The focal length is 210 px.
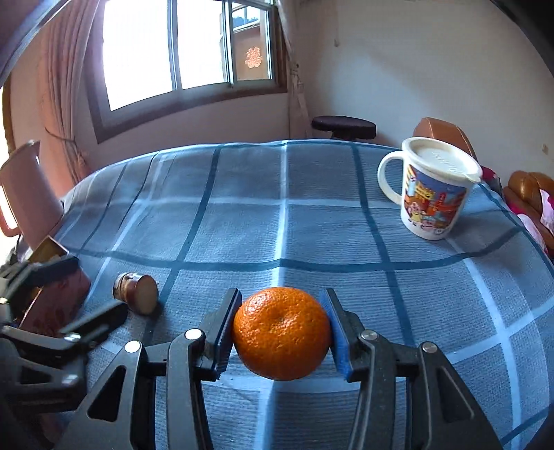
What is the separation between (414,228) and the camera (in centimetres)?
21.0

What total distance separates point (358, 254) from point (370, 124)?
1842 millimetres

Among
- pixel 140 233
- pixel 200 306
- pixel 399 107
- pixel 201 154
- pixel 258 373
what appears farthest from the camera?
pixel 399 107

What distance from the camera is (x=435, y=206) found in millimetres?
171

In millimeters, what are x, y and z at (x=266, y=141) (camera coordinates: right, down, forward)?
(-129, -931, 1880)

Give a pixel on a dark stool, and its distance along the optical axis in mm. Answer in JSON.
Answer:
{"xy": [344, 126], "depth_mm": 1554}

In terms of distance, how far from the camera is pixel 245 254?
0.200m

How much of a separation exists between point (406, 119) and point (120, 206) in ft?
7.614

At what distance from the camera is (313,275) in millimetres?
177

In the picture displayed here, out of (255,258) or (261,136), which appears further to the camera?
(261,136)

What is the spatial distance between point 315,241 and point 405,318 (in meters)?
0.113

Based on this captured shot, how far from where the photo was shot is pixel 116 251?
0.674ft

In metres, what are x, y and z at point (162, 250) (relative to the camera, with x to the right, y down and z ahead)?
(-0.130, 0.013, 0.211)

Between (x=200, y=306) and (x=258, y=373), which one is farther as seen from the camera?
(x=200, y=306)

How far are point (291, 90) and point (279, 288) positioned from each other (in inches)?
91.19

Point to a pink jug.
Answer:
(25, 193)

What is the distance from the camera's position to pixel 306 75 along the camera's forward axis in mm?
1844

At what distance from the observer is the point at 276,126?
1.923 meters

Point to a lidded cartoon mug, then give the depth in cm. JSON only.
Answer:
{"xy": [431, 188], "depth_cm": 16.2}

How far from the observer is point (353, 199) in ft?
0.847
